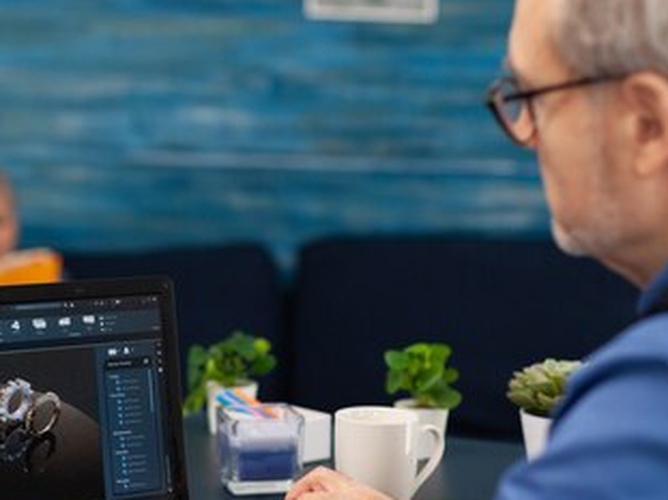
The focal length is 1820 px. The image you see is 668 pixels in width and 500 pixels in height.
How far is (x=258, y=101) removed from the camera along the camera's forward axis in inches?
180

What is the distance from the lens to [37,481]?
1.80m

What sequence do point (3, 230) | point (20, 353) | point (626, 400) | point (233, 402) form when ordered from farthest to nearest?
point (3, 230)
point (233, 402)
point (20, 353)
point (626, 400)

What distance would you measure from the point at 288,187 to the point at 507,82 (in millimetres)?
3286

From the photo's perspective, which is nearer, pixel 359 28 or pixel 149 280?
pixel 149 280

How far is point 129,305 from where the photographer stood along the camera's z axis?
1.91 meters

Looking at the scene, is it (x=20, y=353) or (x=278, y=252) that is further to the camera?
(x=278, y=252)

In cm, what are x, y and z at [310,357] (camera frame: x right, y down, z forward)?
(-6, 26, 432)

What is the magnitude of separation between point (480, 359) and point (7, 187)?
118 cm

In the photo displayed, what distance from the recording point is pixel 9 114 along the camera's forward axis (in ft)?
15.0

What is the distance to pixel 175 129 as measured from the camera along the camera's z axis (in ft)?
15.0

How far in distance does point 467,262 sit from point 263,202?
0.56 metres

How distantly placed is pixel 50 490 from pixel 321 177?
9.23ft

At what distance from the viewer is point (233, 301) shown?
4.35 metres

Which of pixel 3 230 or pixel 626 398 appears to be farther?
pixel 3 230

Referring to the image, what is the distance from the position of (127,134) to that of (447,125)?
2.64ft

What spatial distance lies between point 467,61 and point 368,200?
424mm

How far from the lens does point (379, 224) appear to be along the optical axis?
4588 mm

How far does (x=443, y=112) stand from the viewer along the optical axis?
456 centimetres

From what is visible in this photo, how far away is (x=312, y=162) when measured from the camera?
4.57 m

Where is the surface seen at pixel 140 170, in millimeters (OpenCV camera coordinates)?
(-488, -201, 4586)

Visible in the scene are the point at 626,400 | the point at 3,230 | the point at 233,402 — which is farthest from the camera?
the point at 3,230

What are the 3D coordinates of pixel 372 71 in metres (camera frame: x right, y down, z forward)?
(0.10, -0.44, 4.55)
